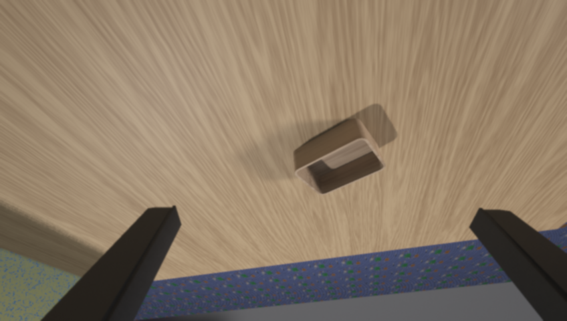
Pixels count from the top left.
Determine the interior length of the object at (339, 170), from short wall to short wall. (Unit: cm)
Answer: 6.0
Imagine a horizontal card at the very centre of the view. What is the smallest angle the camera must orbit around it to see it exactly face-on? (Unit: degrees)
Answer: 48
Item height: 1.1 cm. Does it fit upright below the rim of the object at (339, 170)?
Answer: yes
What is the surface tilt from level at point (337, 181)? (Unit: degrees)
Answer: 90
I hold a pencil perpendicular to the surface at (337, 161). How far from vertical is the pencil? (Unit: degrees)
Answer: 0
